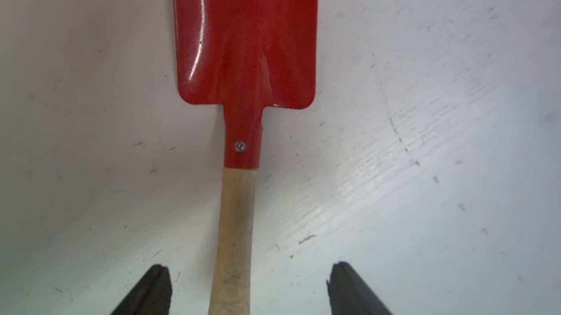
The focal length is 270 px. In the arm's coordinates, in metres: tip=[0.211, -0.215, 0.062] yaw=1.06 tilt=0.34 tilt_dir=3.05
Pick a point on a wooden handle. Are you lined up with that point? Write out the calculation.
Wooden handle: pixel (233, 240)
Spot straight below the gripper: (265, 205)
Gap right in the image ≈ -0.012 m
Gap up in the image ≈ -0.005 m
Image right, in the arm's axes = (cos(yaw), sin(yaw)) = (cos(1.06), sin(1.06)) = (0.489, 0.872)
Image up, in the arm's axes = (-sin(yaw), cos(yaw)) = (-0.872, 0.489)
Move = gap right · image right + gap up · image up = -0.012 · (0.489, 0.872) + (-0.005) · (-0.872, 0.489) = (-0.002, -0.013) m
New position = tip + move = (0.211, -0.215) + (-0.002, -0.013) = (0.209, -0.228) m
Distance to move = √((-0.002)² + (-0.013)²) = 0.013 m
Lined up (within 0.02 m)? 0.013 < 0.02, so yes
